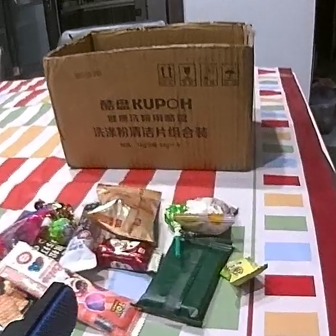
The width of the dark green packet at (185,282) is 2 inches.
